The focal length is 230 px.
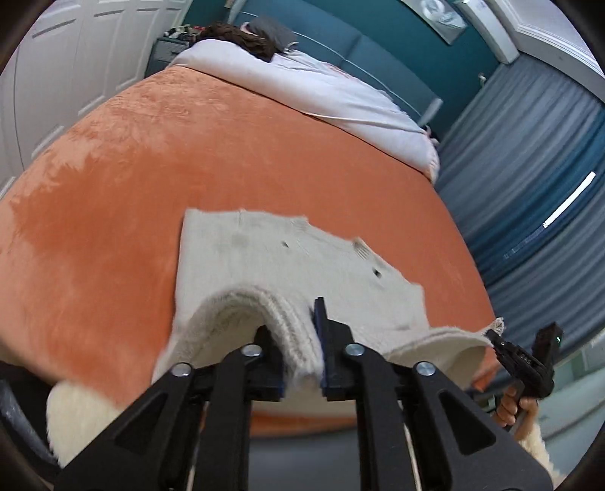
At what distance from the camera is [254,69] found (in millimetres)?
737

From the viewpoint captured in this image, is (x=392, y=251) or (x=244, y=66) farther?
(x=244, y=66)

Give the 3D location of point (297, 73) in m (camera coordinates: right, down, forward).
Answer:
(-0.023, -0.772, 0.838)

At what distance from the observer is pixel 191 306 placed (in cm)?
25.6

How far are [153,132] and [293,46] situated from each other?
1.239 meters

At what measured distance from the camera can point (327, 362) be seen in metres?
0.077

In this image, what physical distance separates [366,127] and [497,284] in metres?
1.378

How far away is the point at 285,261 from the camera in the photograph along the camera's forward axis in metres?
0.387

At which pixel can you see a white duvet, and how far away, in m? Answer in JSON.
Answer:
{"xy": [303, 87], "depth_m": 0.835}

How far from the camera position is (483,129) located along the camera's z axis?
1.450m

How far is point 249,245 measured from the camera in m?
0.367

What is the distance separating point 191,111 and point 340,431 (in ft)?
2.563

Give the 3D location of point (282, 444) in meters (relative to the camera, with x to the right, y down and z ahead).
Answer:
(-0.026, 0.260, 0.221)

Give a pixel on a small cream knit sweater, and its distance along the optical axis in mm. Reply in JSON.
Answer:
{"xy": [287, 261], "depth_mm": 392}

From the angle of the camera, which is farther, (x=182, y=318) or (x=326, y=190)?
(x=326, y=190)

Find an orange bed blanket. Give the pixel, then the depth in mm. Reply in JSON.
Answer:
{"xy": [151, 159], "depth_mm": 357}

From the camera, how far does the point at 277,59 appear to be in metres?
0.950

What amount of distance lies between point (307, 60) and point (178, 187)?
1.371 meters

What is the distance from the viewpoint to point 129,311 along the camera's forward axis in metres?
0.214

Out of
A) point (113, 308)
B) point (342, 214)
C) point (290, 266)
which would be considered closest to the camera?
point (113, 308)
